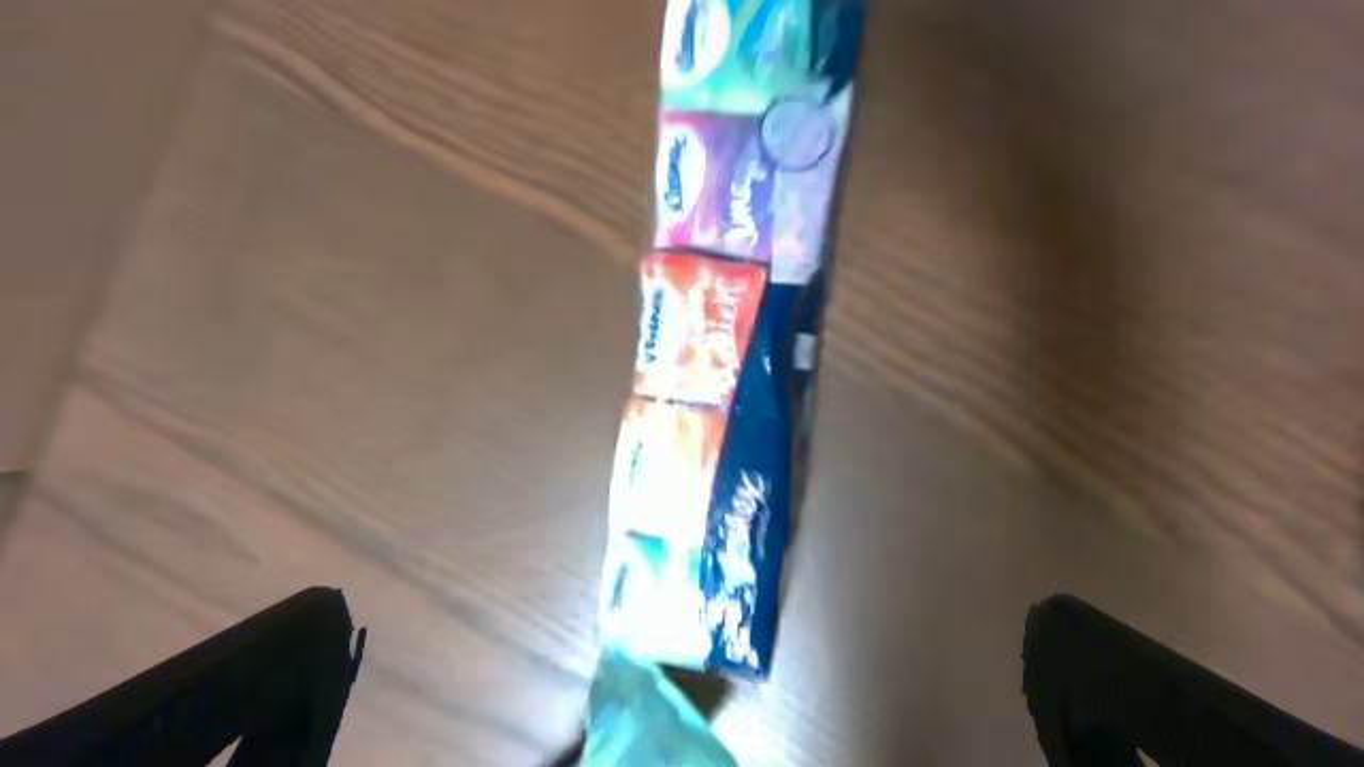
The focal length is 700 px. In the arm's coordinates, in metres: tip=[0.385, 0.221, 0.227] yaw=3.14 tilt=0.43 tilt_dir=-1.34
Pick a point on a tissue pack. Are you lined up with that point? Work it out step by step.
Tissue pack: pixel (717, 384)
Going straight down, the gripper lands at: (732, 458)
Gap right in the picture: about -0.005 m
Gap up in the picture: about 0.028 m
Picture right, in the arm's axes = (cos(yaw), sin(yaw)) = (cos(3.14), sin(3.14)) = (-1.000, 0.002)
Picture up, in the arm's axes = (-sin(yaw), cos(yaw)) = (-0.002, -1.000)
Move = gap right * picture right + gap up * picture up = -0.005 * (-1.000, 0.002) + 0.028 * (-0.002, -1.000) = (0.005, -0.028) m
New position = tip + move = (0.385, 0.221) + (0.005, -0.028) = (0.390, 0.193) m
Length of the move = sqrt(0.005^2 + (-0.028)^2) = 0.028 m
Lined up (within 0.02 m)? 0.028 >= 0.02, so no
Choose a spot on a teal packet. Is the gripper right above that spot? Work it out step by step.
Teal packet: pixel (640, 723)
Going straight down, the gripper lands at: (732, 458)
Gap right in the picture: about -0.040 m
Gap up in the picture: about -0.123 m
Picture right, in the arm's axes = (cos(yaw), sin(yaw)) = (cos(3.14), sin(3.14)) = (-1.000, 0.002)
Picture up, in the arm's axes = (-sin(yaw), cos(yaw)) = (-0.002, -1.000)
Move = gap right * picture right + gap up * picture up = -0.040 * (-1.000, 0.002) + (-0.123) * (-0.002, -1.000) = (0.040, 0.123) m
New position = tip + move = (0.385, 0.221) + (0.040, 0.123) = (0.425, 0.344) m
Length of the move = sqrt(0.040^2 + 0.123^2) = 0.129 m
Lined up (within 0.02 m)? 0.129 >= 0.02, so no
